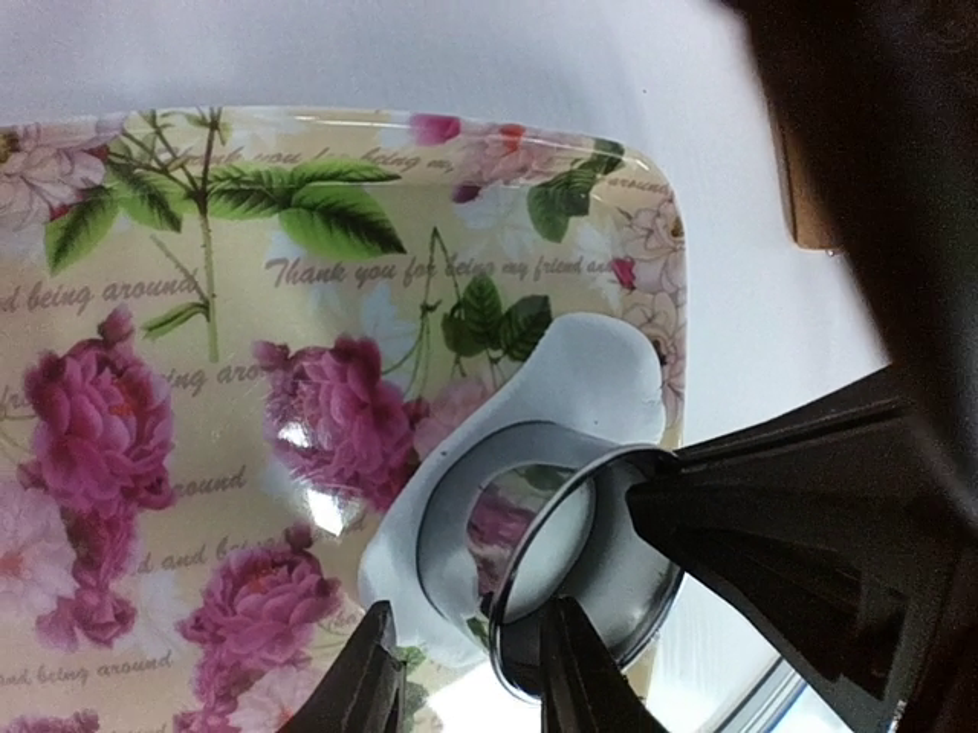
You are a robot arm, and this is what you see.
**Question:** to reach the floral board at 260,304 do the jaws go right?
**Answer:** No

**Question:** Depth estimate for the floral board at 260,304, please. Report lengths in inches.
**Answer:** 3.6

**Question:** From what the wrist cam shows, up or down to be dead-on the floral board at 260,304?
**Answer:** up

